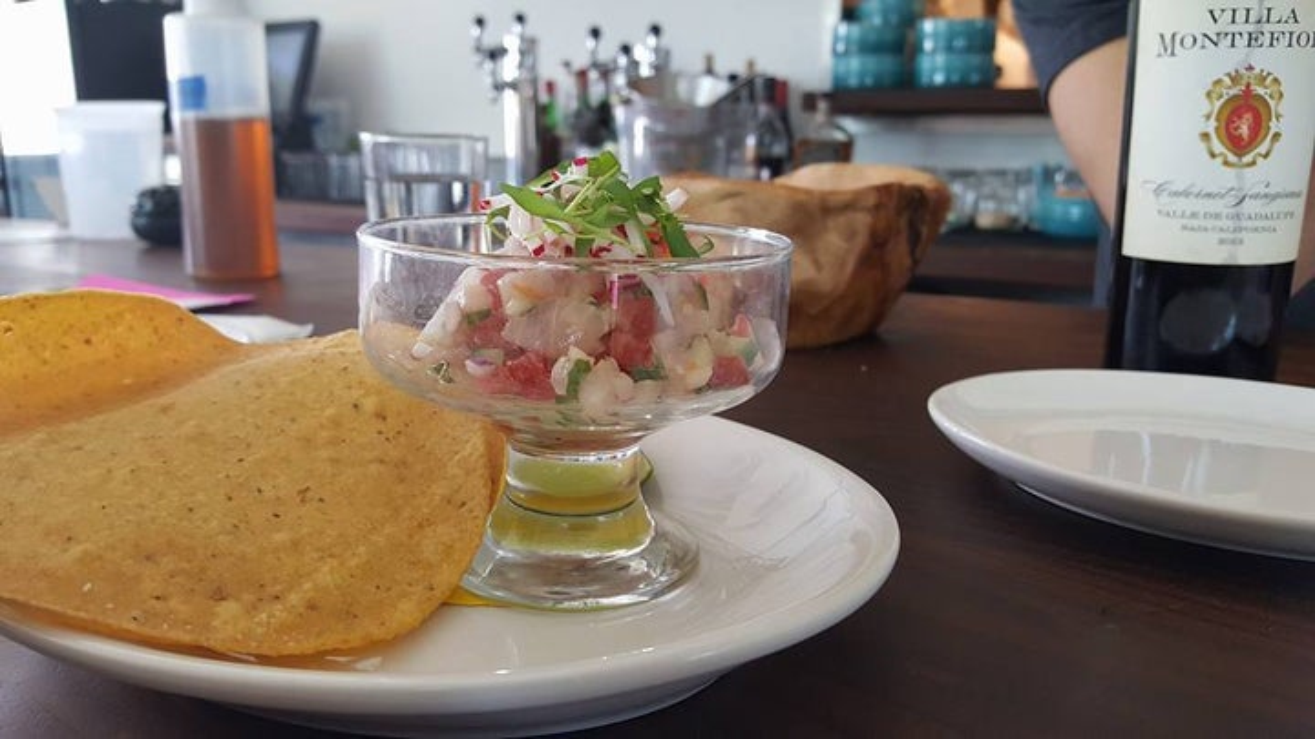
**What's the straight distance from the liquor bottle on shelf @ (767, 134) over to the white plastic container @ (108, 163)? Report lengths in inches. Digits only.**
43.9

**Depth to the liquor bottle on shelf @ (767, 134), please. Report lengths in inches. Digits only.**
106.4

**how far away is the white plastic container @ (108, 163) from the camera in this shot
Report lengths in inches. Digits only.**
76.7

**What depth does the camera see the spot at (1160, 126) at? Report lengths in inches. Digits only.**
43.2

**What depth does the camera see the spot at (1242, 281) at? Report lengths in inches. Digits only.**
44.0

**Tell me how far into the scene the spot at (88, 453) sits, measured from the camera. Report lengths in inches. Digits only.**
35.7

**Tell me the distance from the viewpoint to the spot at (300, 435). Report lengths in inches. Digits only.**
36.5

